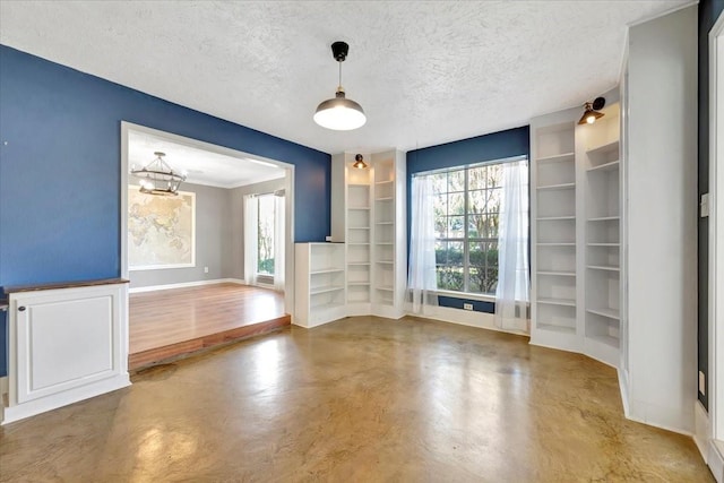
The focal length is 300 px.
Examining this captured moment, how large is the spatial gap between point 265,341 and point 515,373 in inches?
115

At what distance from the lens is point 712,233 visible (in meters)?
1.70

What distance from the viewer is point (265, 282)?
7.70 meters

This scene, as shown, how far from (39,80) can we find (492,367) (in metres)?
4.81

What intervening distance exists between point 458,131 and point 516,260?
6.34ft

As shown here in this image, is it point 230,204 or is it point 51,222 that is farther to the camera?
point 230,204

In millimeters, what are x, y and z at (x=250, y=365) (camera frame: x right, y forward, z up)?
(-1158, 3111, -1293)

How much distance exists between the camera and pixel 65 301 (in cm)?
233

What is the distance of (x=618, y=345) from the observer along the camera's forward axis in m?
3.12

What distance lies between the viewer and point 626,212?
2.26m

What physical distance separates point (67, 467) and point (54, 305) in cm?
120

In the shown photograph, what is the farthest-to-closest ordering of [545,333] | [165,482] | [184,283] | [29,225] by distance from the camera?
1. [184,283]
2. [545,333]
3. [29,225]
4. [165,482]

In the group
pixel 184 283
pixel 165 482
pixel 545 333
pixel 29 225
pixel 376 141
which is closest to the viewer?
pixel 165 482

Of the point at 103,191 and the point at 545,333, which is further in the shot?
the point at 545,333

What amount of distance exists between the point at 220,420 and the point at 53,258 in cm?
197

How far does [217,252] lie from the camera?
8219 mm

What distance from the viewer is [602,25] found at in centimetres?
213

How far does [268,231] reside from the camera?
778 centimetres

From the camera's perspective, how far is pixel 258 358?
10.9 ft

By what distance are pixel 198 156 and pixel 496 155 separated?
509 centimetres

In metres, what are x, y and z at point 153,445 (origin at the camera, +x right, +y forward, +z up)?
(-1.31, 1.87, -1.27)

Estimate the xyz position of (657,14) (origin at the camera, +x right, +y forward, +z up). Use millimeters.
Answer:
(2006, 2031, 1542)

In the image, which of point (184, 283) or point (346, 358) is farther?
point (184, 283)
